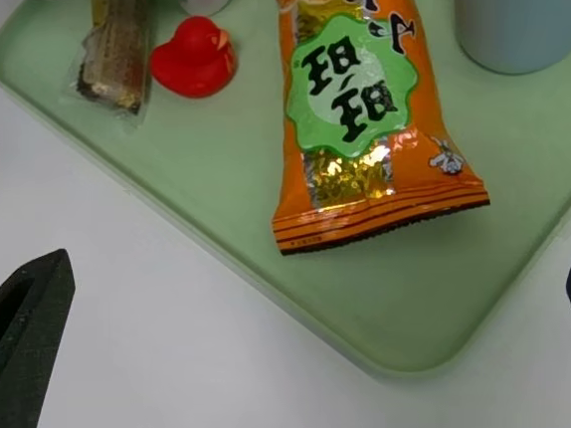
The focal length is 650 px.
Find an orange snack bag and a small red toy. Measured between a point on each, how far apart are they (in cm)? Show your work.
Orange snack bag: at (379, 175), depth ~ 32.1 cm
Small red toy: at (193, 61), depth ~ 37.6 cm
Difference across the image ~ 12.5 cm
Depth difference = 37.6 - 32.1 = 5.5 cm
Distance = sqrt(difference across the image**2 + depth difference**2) = sqrt(12.5**2 + 5.5**2) = 13.7 cm
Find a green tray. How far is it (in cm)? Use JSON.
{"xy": [392, 295], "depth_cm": 33.4}
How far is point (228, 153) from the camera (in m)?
0.385
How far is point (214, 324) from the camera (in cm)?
35.8
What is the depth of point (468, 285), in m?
0.325
